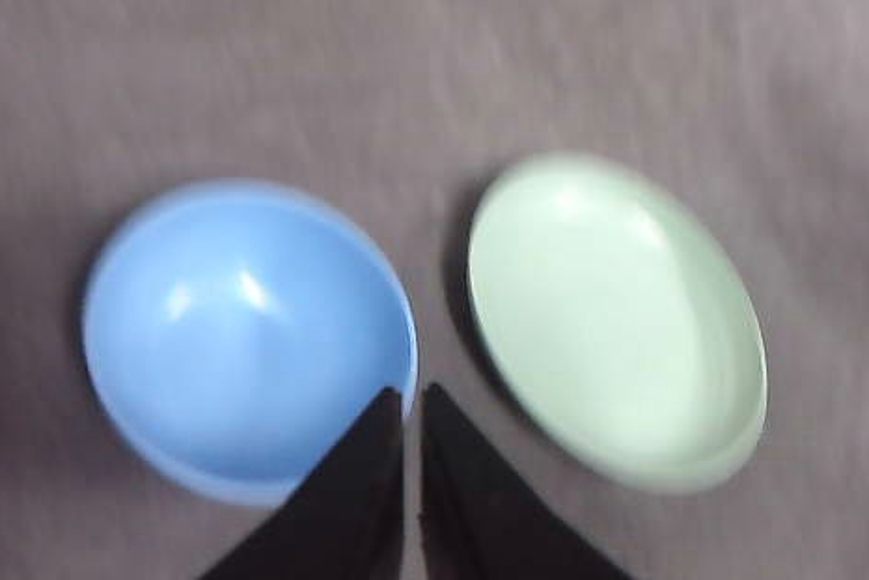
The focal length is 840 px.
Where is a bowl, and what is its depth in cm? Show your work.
Location: (247, 317)
Edges: (112, 422), (372, 243)
Size in pixels = √((372 - 112)² + (422 - 243)²) = 316 px
Real size ≈ 13.5 cm
Depth = focal length · real size / size in pixels = 840 · 13.5 / 316 = 35.9 cm
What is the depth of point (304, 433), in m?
0.364
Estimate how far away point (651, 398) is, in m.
0.483
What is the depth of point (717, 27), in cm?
74.7
